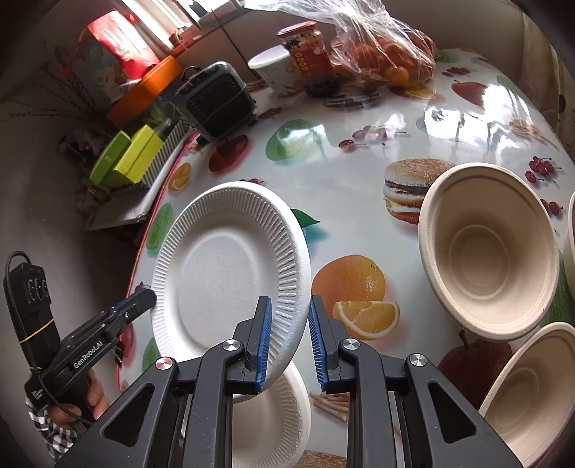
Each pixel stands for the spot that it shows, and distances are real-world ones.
- Euclidean distance the spot at (280, 361) to the spot at (218, 271): 9.1 cm
- the spot at (183, 395) / the spot at (131, 192) distance: 65.0 cm
- the spot at (218, 271) range from camera: 17.1 cm
- closest to lens, the spot at (183, 395) or the spot at (276, 314): the spot at (183, 395)
- range to the spot at (324, 421): 14.0 cm
- the spot at (368, 197) range from camera: 20.6 cm
- the spot at (131, 192)/the spot at (280, 361) farther from lens: the spot at (131, 192)
